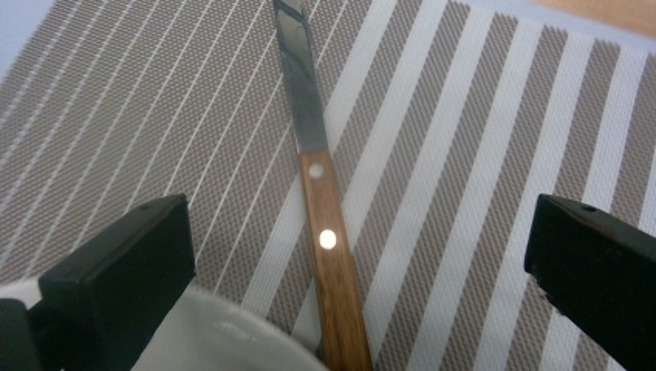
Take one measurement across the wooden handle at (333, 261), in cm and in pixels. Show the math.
Actual size ~ 1.5 cm
Edge pixels: (313, 265), (351, 258)
Size in the image = sqrt((351 - 313)**2 + (265 - 258)**2) = 39 px
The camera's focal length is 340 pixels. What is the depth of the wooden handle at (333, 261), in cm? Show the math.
Distance = focal length * actual size / size in the image = 340 * 1.5 / 39 = 13.1 cm
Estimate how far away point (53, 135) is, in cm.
15.3
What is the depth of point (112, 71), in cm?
15.9
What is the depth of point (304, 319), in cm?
13.1
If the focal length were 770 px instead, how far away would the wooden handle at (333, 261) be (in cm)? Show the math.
Distance = focal length * actual size / size in the image = 770 * 1.5 / 39 = 29.6 cm
